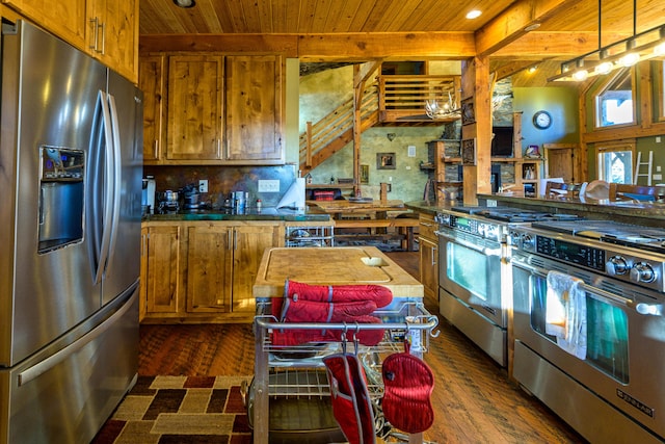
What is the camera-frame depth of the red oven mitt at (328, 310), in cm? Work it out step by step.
Edges: (281, 310), (374, 312)
True size across the line of sight ≈ 25.5 cm
Apparent size = √((374 − 281)² + (312 − 310)²) = 93 px
Focal length ≈ 390 px
Distance = focal length × true size ÷ apparent size = 390 × 25.5 ÷ 93 = 106.9 cm
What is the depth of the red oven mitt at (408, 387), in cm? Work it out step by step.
Edges: (407, 341), (408, 434)
True size across the line of sight ≈ 23.9 cm
Apparent size = √((408 − 407)² + (434 − 341)²) = 93 px
Distance = focal length × true size ÷ apparent size = 390 × 23.9 ÷ 93 = 100.2 cm
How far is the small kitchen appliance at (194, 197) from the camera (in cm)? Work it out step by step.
Edges: (192, 184), (192, 211)
True size across the line of sight ≈ 26.0 cm
Apparent size = 211 − 184 = 27 px
Distance = focal length × true size ÷ apparent size = 390 × 26.0 ÷ 27 = 375.6 cm
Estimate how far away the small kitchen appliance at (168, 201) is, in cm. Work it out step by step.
Edges: (168, 189), (168, 213)
True size across the line of sight ≈ 22.3 cm
Apparent size = 213 − 189 = 24 px
Distance = focal length × true size ÷ apparent size = 390 × 22.3 ÷ 24 = 362.4 cm
